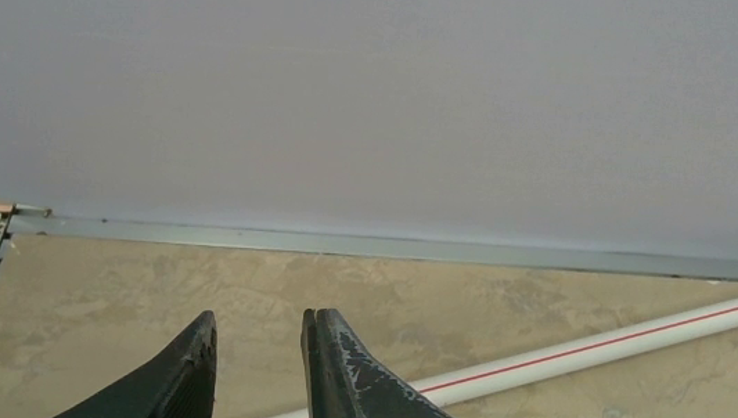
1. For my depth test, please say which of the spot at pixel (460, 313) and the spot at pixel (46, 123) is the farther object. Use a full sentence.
When the spot at pixel (460, 313) and the spot at pixel (46, 123) are compared by camera distance, the farther is the spot at pixel (460, 313).
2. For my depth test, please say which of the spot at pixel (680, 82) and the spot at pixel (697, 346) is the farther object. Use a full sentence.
When the spot at pixel (680, 82) and the spot at pixel (697, 346) are compared by camera distance, the farther is the spot at pixel (697, 346).
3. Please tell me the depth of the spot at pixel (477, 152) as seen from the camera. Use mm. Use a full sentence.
From the lens, the spot at pixel (477, 152) is about 504 mm away.
